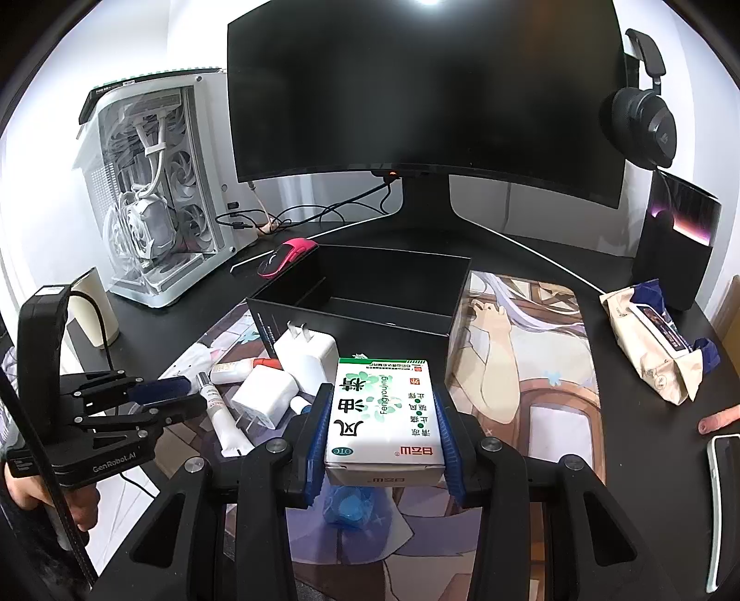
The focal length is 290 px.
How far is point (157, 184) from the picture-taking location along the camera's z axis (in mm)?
321

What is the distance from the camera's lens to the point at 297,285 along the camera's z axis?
0.289 m

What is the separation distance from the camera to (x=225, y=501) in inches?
2.47

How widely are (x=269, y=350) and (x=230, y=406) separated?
0.069 metres

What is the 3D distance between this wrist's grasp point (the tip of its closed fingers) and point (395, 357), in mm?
69

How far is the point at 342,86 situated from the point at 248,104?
7.22 inches

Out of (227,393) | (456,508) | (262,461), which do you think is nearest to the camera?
(262,461)

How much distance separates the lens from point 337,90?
287mm

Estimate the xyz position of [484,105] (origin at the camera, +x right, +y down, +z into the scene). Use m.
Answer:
(0.119, -0.254, 0.246)

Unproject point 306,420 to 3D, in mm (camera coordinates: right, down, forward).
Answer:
(-26, 34, 92)

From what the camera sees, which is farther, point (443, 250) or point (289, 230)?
point (289, 230)

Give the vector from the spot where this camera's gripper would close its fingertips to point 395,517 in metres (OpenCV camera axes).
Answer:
(0.007, 0.085, 0.017)

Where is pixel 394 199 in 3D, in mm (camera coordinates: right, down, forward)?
(24, -255, 556)

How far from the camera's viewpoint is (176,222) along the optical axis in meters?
0.480

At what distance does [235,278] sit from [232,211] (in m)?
0.156

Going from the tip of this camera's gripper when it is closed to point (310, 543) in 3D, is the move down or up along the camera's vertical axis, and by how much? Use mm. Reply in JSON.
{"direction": "down", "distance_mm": 101}

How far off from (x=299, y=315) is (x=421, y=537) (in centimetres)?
17.9

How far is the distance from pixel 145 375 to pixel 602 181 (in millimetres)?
614

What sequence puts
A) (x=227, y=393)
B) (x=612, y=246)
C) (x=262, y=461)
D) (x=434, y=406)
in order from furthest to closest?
(x=612, y=246) → (x=227, y=393) → (x=434, y=406) → (x=262, y=461)

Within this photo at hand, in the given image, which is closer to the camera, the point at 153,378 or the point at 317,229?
the point at 153,378

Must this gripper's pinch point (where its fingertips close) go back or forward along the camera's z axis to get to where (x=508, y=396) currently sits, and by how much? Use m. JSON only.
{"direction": "forward", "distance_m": 0.082}

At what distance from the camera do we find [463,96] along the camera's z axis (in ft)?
0.810

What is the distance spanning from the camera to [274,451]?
0.242ft

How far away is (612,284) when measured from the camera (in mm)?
334

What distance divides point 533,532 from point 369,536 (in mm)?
103

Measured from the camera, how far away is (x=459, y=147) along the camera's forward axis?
29.1 centimetres

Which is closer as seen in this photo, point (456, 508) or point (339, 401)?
point (339, 401)
